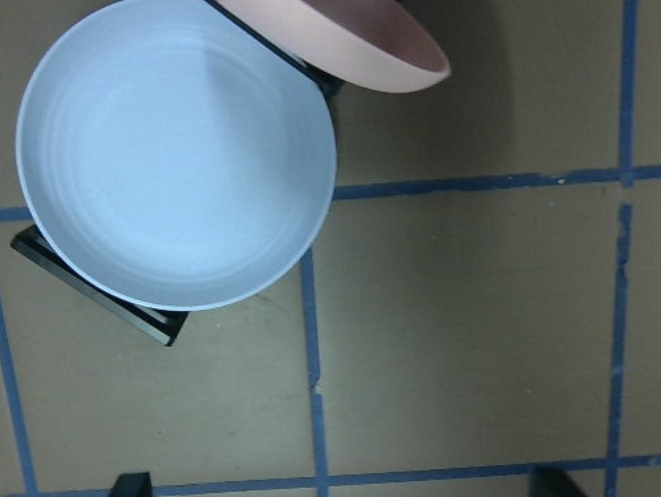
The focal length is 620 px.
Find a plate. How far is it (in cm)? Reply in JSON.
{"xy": [175, 154], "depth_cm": 42.9}
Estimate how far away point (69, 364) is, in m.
0.487
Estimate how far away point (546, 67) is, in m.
0.437
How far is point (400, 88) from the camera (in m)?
0.297
